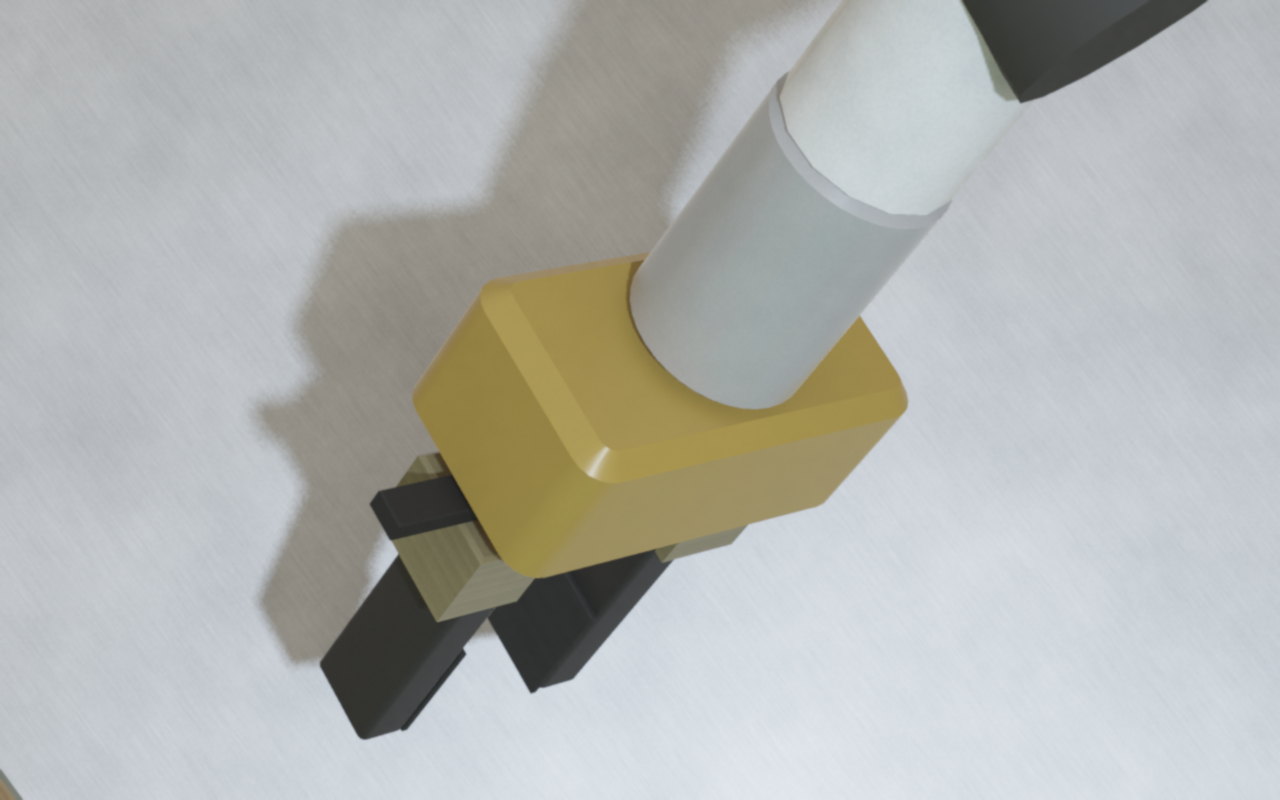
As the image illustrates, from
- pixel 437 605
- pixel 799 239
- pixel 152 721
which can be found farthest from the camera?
pixel 152 721

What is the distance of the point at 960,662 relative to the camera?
0.83 meters

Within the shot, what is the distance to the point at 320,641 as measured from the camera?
0.83 m

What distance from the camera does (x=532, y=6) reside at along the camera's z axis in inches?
33.68

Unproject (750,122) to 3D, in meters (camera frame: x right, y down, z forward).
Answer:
(0.022, -0.056, 0.584)

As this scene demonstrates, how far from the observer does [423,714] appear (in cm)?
82.4

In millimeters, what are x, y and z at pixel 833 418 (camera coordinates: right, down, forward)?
(43, 4, 632)

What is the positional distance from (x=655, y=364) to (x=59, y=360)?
0.919ft

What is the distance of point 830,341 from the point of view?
1.977 feet

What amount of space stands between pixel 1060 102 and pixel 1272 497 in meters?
0.13

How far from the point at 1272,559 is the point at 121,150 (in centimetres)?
35.9

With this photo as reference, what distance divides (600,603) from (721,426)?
0.352ft

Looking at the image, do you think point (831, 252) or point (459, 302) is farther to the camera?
point (459, 302)

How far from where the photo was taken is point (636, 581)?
69.7 cm

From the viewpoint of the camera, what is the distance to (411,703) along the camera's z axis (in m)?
0.69

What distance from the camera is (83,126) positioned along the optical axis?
843 mm

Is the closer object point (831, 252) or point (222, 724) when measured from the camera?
point (831, 252)

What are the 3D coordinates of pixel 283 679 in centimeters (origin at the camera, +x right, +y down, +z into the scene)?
(-10.2, 8.0, 82.4)

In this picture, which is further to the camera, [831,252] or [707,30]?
[707,30]

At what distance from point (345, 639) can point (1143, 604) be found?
26.6cm

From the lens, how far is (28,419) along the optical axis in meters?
0.83

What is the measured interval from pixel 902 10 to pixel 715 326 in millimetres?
87

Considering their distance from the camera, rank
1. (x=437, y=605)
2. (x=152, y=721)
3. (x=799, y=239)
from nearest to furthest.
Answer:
(x=799, y=239), (x=437, y=605), (x=152, y=721)
